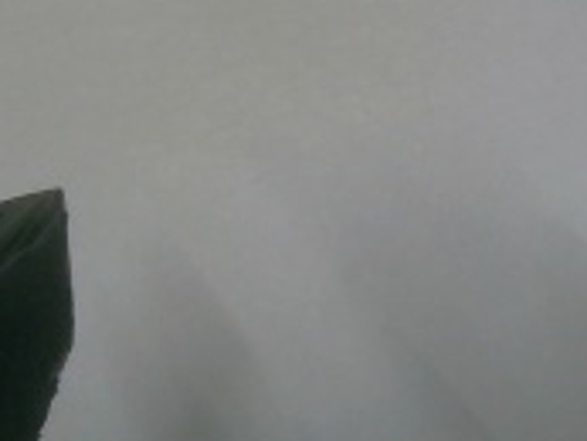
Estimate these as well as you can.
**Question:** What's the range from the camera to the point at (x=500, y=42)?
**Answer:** The camera is 18.8 cm from the point at (x=500, y=42).

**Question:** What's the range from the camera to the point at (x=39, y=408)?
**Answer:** The camera is 8.3 cm from the point at (x=39, y=408).

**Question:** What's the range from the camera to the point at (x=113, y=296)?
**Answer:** The camera is 15.3 cm from the point at (x=113, y=296).

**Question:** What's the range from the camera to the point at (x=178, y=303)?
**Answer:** The camera is 15.1 cm from the point at (x=178, y=303).

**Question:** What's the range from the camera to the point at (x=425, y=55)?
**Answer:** The camera is 18.7 cm from the point at (x=425, y=55).

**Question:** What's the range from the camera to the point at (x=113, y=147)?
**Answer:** The camera is 17.7 cm from the point at (x=113, y=147).

